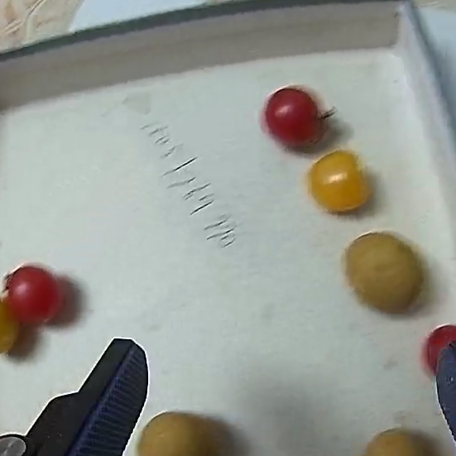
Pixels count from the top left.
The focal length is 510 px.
The real width of the yellow tomato at column 338, row 183 is roughly 2 cm.
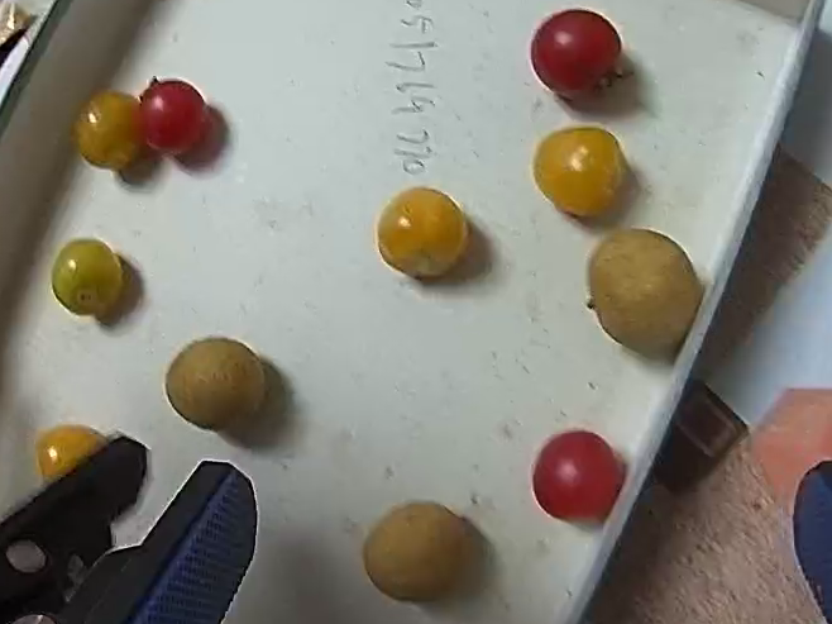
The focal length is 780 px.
The real width of the red tomato at column 579, row 477 is roughly 2 cm.
